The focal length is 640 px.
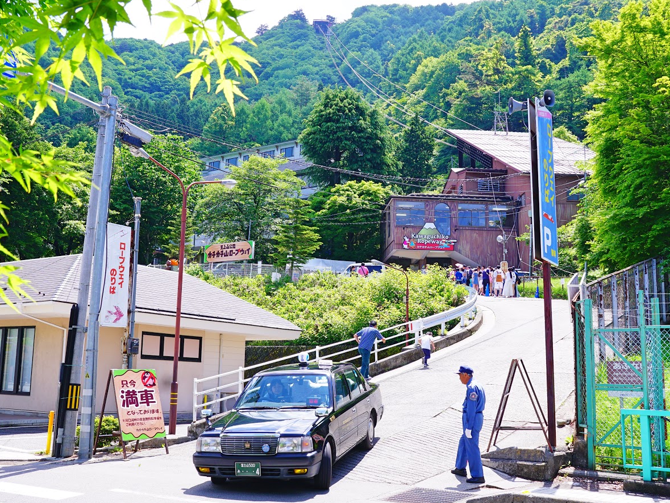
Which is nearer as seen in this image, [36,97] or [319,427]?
[36,97]

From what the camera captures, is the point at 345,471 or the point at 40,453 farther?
the point at 40,453

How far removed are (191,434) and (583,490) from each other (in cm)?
989

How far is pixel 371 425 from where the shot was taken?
43.1 ft

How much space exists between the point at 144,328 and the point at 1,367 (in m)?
4.72

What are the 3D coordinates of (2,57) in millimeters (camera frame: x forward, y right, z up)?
(2795, -1470, 858)

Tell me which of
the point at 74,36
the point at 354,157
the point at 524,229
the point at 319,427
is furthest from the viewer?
the point at 354,157

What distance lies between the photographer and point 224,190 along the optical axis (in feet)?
164

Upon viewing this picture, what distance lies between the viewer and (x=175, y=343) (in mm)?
17142

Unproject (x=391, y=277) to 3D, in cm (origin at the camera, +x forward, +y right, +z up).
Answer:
(3412, 298, -137)

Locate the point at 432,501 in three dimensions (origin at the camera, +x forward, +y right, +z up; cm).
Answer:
(905, 136, -348)

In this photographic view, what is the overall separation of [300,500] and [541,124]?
7.44 meters

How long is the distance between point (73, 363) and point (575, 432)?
399 inches

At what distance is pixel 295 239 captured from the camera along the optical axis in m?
45.6

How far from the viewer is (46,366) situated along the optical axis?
19.4 metres

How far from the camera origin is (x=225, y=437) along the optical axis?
31.8ft

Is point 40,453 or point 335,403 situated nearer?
point 335,403

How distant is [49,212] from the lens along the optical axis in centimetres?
4463

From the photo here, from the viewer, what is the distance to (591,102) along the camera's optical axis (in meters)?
74.1

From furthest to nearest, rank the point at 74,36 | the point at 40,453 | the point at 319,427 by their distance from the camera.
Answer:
the point at 40,453 → the point at 319,427 → the point at 74,36

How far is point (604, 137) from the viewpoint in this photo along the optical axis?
22.5 metres

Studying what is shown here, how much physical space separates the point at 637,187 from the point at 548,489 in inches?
577

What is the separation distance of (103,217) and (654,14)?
1872 centimetres
